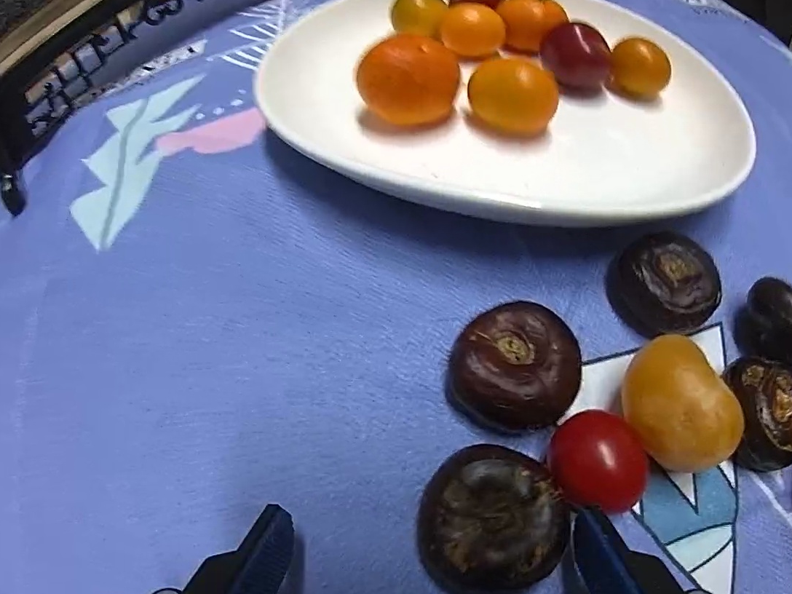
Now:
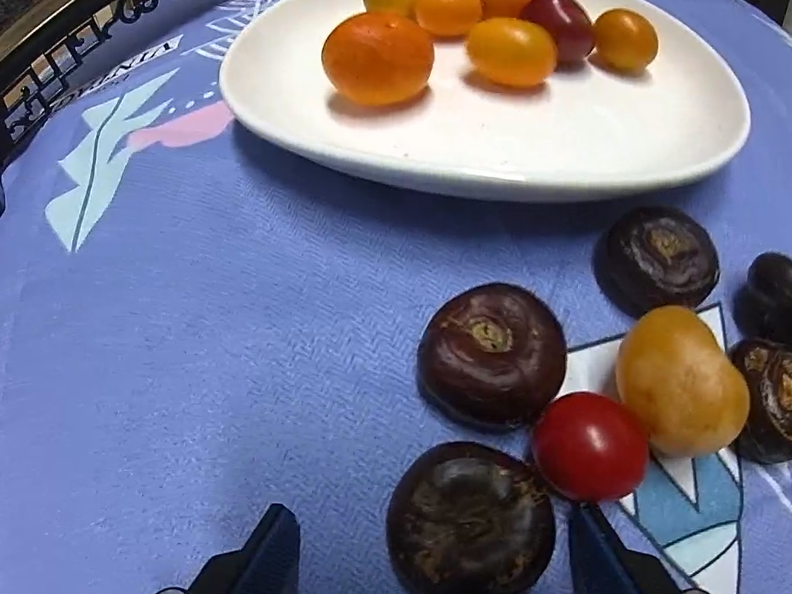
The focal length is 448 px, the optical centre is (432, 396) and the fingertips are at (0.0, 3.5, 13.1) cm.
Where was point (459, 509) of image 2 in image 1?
[485, 505]
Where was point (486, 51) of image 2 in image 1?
[511, 79]
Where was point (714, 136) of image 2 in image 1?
[721, 165]
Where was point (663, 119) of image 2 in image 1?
[674, 147]
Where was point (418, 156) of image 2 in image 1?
[445, 178]
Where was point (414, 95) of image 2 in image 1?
[441, 116]
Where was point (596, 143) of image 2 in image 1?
[611, 169]
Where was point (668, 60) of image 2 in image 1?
[680, 87]
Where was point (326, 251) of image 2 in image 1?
[357, 264]
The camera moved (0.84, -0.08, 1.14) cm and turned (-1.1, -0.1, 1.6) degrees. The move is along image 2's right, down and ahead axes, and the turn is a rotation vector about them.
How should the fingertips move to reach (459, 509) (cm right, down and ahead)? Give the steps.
Same point in image 1: (485, 505)
Lens distortion: small
With the camera's turn undone = (485, 505) rotated by (1.1, 0.1, -1.6) degrees = (488, 494)
Shift in x = 488 - 459 = 29 px
Pixels from centre = 488 - 432 = 56 px
Depth = (focal length * move right - pixels from centre * move ahead) / shift = (448 * 0.84 - 56 * 1.14) / 29 = (376.32 - 63.84) / 29 = 312.48 / 29 = 10.8 cm
Right of the camera = (x - centre x) * depth / focal length = (459 - 432) * 10.8 / 448 = 0.7 cm
Down from the camera = (y - centre y) * depth / focal length = (509 - 396) * 10.8 / 448 = 2.7 cm
Offset = (right, down, depth) - fingertips = (0.7, 2.7, 10.8) - (0.0, 3.5, 13.1) = (0.7, -0.8, -2.3) cm
If I closed now, would that point be between the fingertips? maybe
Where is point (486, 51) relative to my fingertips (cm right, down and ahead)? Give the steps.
Same point in image 1: (511, 79)
Lens distortion: too large to triangulate
Depth by eye: about 14.7 cm
Right of the camera: about 2.3 cm
Down from the camera: about -14.6 cm
Offset = (right, down, depth) - fingertips = (2.3, -14.6, 14.7) - (0.0, 3.5, 13.1) = (2.3, -18.1, 1.6) cm
If I closed now, would that point be between the fingertips? no
